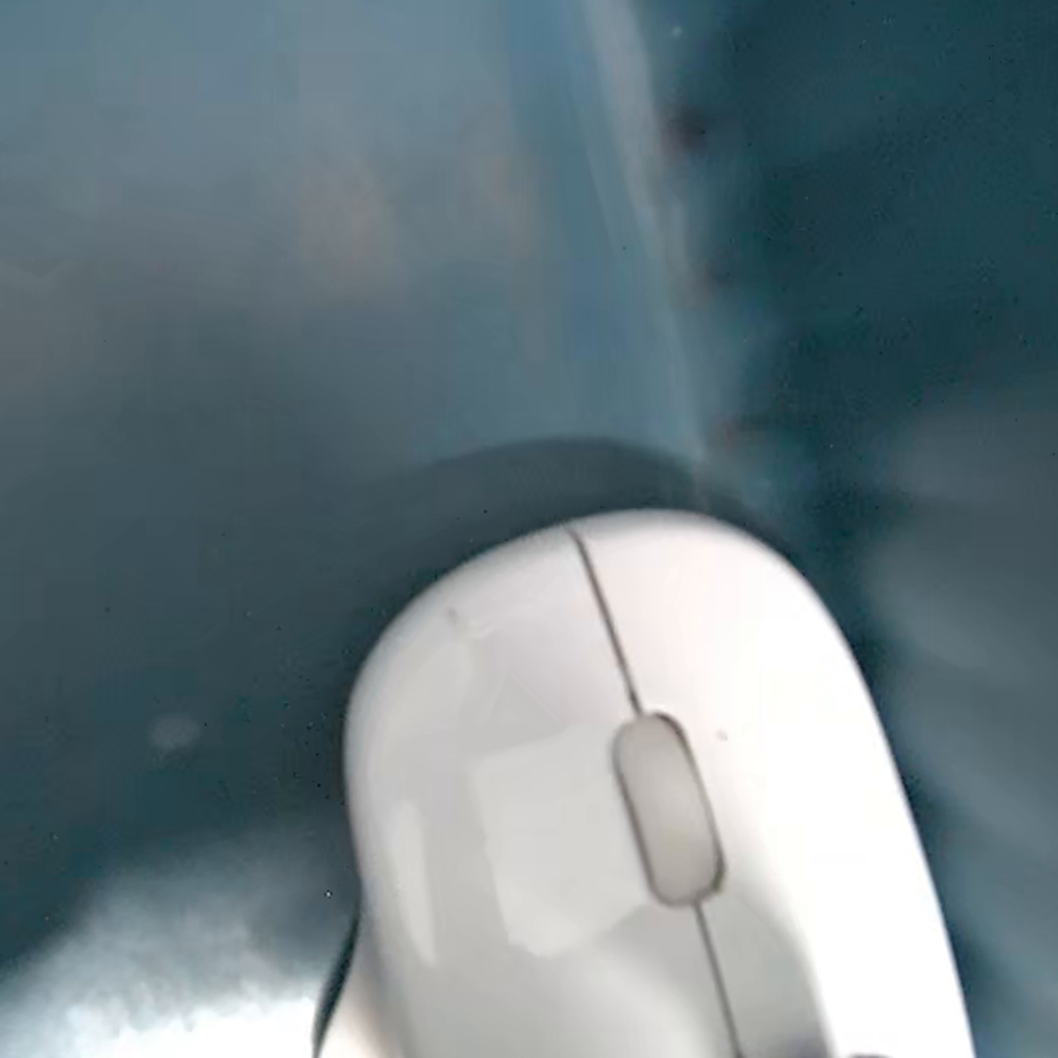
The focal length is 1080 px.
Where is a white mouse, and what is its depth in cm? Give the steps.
Pixel: (647, 883)
Endpoints: (342, 991), (958, 991)
Apparent size = 958 - 342 = 616 px
Physical size ≈ 5.7 cm
Depth = focal length · physical size / apparent size = 1080 · 5.7 / 616 = 10.0 cm
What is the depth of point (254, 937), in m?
0.115
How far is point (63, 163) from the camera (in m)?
0.105
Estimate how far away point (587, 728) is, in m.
0.097
